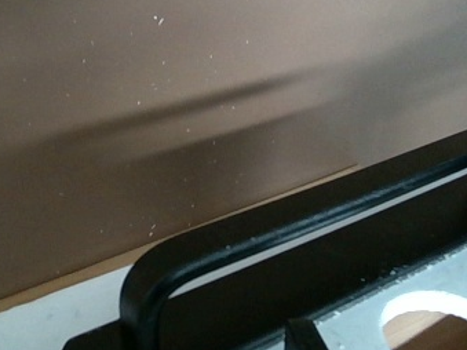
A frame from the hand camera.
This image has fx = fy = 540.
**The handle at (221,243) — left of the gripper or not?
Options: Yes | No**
No

